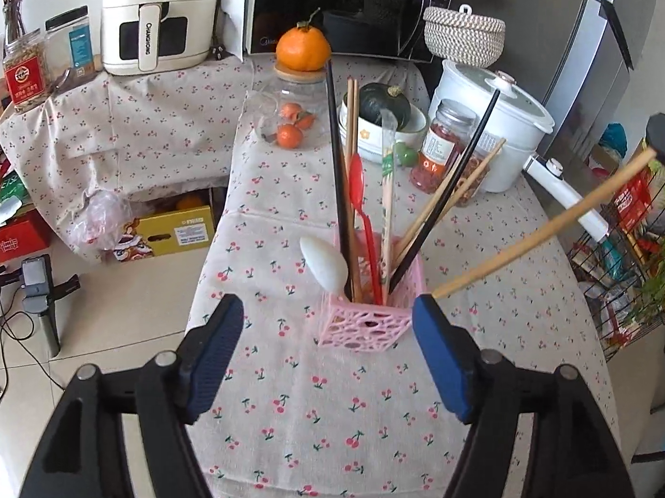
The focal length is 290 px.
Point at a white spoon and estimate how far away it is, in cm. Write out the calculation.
Pixel: (325, 263)
Edges: (311, 272), (341, 254)
Apparent span = √((341 - 311)² + (272 - 254)²) = 35 px
Actual span ≈ 2.4 cm
Distance = focal length × actual span / apparent span = 290 × 2.4 / 35 = 19.9 cm
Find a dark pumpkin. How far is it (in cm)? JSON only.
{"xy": [383, 103], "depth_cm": 43.2}
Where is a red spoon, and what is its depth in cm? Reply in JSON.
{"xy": [357, 191], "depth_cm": 21.1}
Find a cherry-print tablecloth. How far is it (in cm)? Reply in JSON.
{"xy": [340, 424], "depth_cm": 21.8}
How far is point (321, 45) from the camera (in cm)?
36.4
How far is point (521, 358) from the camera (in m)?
0.279
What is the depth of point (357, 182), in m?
0.210
